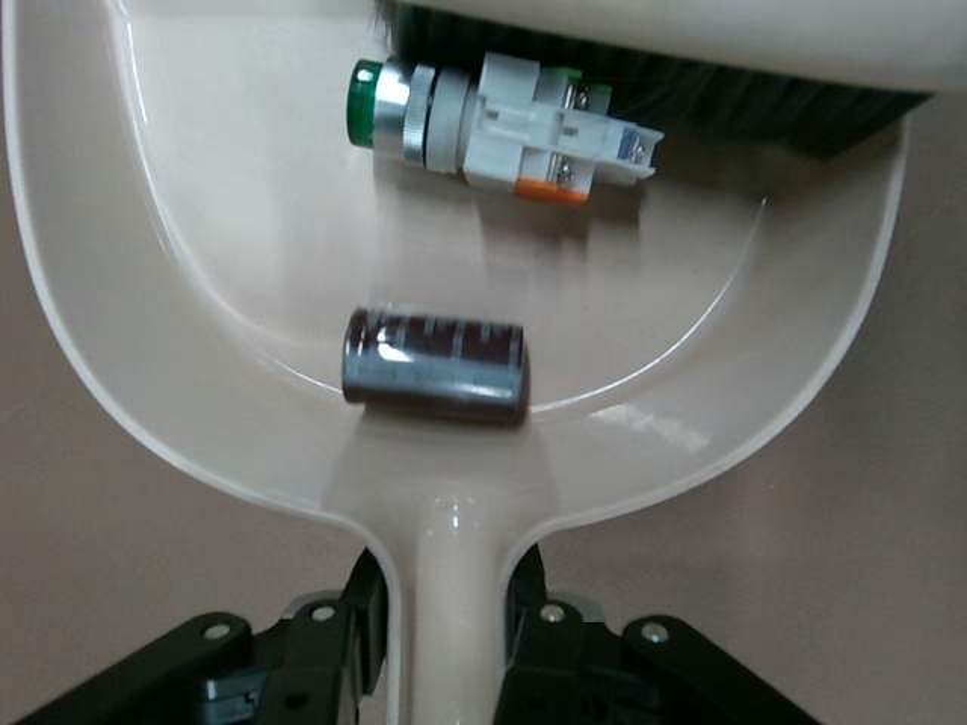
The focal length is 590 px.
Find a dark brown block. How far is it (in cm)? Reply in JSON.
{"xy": [437, 366], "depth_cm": 17.7}
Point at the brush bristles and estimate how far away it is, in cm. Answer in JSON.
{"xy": [694, 88], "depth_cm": 15.0}
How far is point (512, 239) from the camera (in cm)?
19.0
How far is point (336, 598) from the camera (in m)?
0.123
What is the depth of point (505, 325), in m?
0.183
